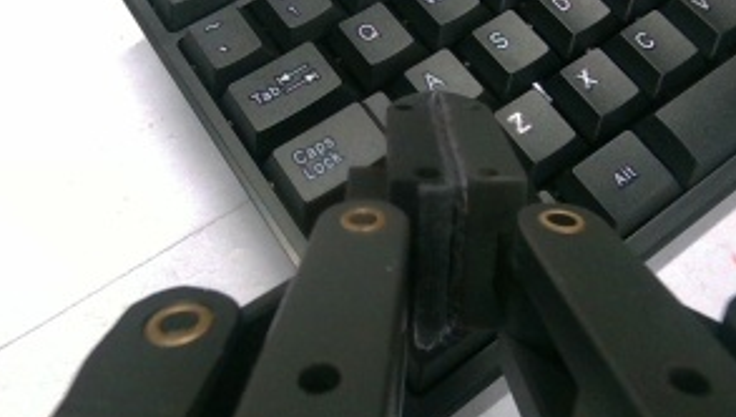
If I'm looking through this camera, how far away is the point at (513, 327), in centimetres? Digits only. 7.5
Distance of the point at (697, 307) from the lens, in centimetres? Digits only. 11.6
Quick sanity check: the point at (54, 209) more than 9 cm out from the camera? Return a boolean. true
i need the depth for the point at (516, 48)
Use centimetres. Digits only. 11.9
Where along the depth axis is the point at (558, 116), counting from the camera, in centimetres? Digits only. 11.3
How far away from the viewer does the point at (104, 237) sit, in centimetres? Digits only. 12.9
